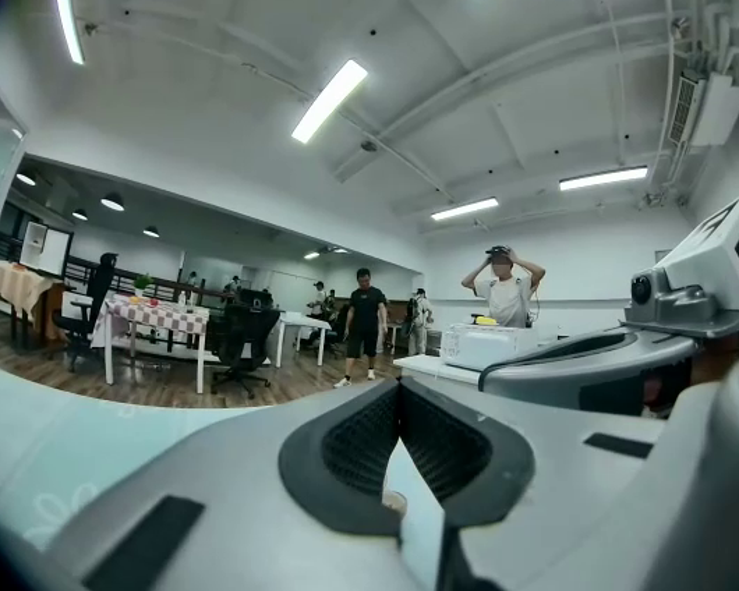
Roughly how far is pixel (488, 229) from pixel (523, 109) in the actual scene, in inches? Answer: Roughly 98.2 inches
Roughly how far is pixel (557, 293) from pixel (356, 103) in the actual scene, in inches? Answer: Roughly 166.5 inches
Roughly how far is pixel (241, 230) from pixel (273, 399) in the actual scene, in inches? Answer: Roughly 159.4 inches
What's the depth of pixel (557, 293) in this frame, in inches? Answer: Roughly 109.3 inches
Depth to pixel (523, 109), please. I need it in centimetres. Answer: Roughly 146.8 centimetres
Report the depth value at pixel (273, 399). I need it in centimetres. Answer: Roughly 194.1 centimetres
